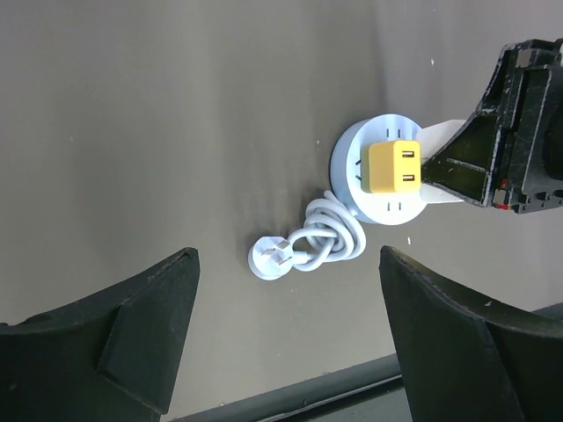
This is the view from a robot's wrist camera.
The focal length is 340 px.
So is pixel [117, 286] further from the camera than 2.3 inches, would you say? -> yes
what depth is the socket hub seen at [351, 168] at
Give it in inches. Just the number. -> 11.6
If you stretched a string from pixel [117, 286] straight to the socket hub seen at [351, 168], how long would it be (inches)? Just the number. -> 9.1
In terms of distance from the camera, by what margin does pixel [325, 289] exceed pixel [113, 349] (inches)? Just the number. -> 9.9
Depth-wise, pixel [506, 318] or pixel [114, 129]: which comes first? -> pixel [506, 318]
